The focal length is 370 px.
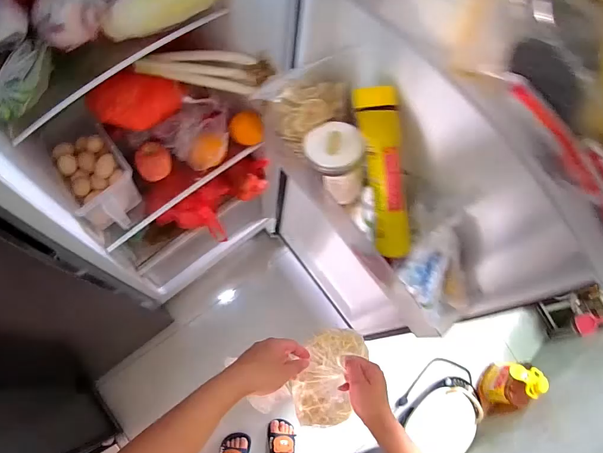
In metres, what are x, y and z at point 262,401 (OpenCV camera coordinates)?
(-0.071, 0.341, 0.659)

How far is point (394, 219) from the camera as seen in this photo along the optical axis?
46.5 cm

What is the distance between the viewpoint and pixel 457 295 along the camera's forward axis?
0.47m

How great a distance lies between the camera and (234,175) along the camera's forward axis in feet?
3.03

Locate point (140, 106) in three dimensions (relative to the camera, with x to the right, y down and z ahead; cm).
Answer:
(-32.0, -25.2, 66.9)

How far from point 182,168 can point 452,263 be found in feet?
2.21

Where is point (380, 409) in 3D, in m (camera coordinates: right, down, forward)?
(0.114, 0.245, 0.449)

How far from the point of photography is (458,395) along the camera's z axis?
1.18 meters

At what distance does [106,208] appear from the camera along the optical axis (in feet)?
2.05

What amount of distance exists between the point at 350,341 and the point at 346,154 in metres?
0.34

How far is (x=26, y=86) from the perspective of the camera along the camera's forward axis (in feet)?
1.29

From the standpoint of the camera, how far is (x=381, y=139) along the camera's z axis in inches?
17.73

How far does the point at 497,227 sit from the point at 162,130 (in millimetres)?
684

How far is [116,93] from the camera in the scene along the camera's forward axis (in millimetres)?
634

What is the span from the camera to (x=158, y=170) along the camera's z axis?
740 millimetres
